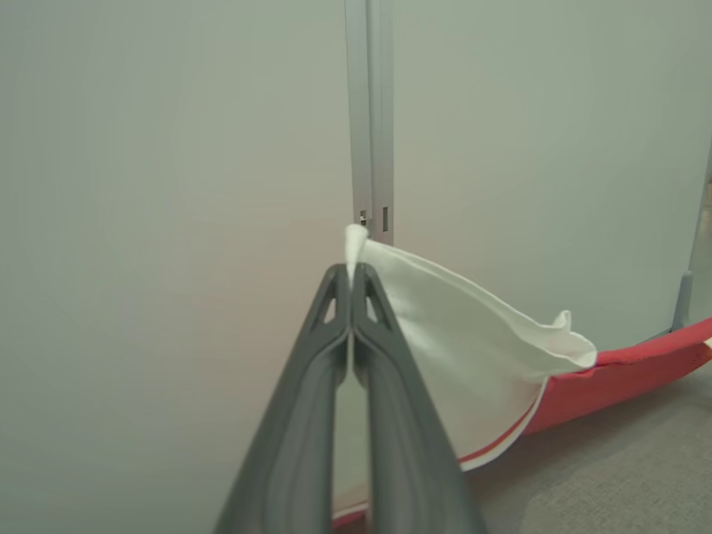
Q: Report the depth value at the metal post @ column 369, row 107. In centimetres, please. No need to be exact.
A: Around 47 cm.
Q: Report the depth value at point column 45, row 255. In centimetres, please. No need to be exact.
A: Around 34 cm.
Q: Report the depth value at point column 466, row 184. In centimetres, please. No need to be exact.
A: Around 58 cm.
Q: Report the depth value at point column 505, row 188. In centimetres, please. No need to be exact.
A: Around 62 cm.
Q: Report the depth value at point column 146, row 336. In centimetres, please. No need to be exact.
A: Around 40 cm.
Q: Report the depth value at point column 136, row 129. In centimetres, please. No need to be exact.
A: Around 35 cm.
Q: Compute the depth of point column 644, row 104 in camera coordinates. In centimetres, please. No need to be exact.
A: Around 74 cm.
